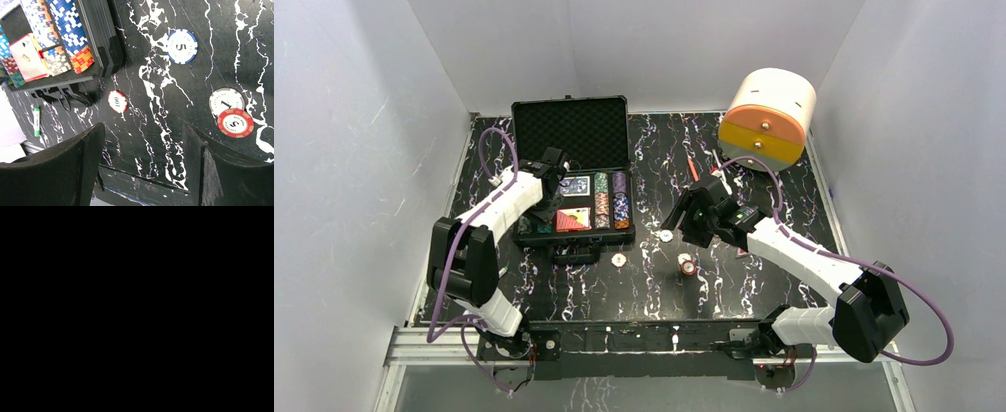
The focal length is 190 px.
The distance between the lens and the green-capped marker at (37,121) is 54.6 centimeters.
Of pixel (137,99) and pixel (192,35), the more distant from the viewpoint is pixel (137,99).
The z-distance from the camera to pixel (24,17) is 29.3 centimeters.
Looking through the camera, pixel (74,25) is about 22.8 centimeters away.
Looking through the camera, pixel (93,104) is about 36.6 centimeters away.
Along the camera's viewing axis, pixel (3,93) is 64.0 centimeters out.
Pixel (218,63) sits 19.9 centimeters from the camera.
